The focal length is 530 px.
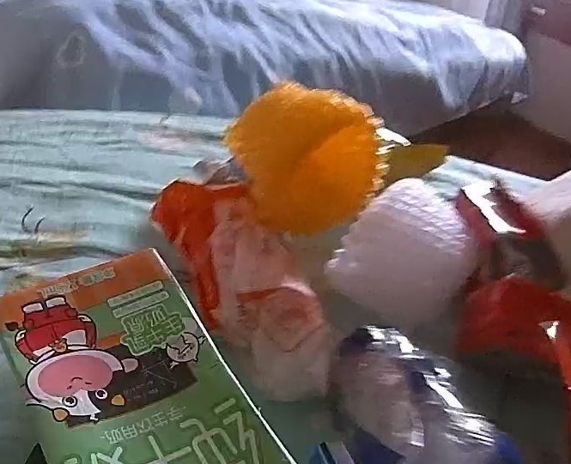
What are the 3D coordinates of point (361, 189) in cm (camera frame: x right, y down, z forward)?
(3.8, -2.2, 27.4)

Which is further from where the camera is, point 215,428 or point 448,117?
point 448,117

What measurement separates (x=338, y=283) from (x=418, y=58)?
871 mm

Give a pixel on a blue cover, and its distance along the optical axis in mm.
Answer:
[166,32], 601 mm

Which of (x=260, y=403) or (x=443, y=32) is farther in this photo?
(x=443, y=32)

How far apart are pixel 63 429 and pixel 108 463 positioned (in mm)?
13

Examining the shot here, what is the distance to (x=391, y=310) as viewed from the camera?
0.930 feet

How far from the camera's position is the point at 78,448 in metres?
0.10

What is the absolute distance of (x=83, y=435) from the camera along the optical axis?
0.10 metres

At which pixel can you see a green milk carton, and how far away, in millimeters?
(147, 417), 106 millimeters

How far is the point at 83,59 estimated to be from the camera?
1.756 feet

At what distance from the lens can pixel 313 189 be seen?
0.26 meters

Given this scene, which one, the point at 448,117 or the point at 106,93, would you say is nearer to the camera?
the point at 106,93

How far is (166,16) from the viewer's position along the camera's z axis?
2.028 ft

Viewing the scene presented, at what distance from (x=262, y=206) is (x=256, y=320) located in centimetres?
6.2

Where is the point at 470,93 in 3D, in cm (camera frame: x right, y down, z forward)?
(49.0, -37.4, 134.8)

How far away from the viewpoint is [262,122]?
0.27m

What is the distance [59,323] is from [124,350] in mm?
18

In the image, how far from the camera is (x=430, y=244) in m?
0.28
